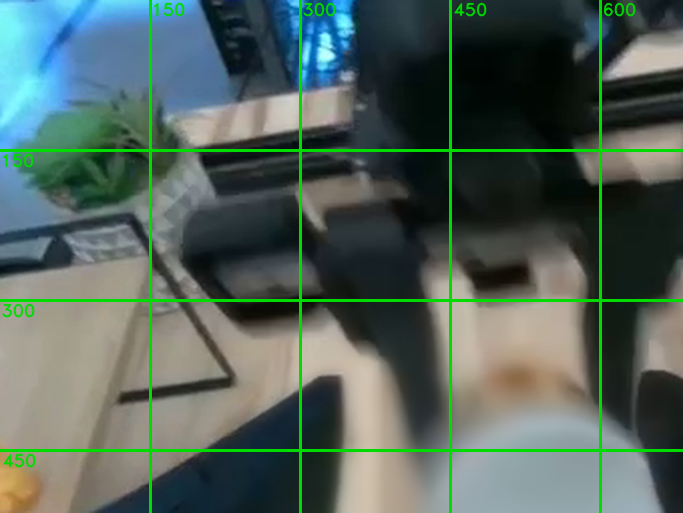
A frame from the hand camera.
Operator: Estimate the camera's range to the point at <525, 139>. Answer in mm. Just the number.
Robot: 178
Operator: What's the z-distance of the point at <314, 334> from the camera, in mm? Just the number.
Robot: 557
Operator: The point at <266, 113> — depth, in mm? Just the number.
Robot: 820
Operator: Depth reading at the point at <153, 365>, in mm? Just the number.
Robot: 576
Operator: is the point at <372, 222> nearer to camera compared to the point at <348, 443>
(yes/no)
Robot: yes
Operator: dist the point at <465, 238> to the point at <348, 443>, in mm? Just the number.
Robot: 325
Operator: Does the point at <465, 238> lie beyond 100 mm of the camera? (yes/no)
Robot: yes
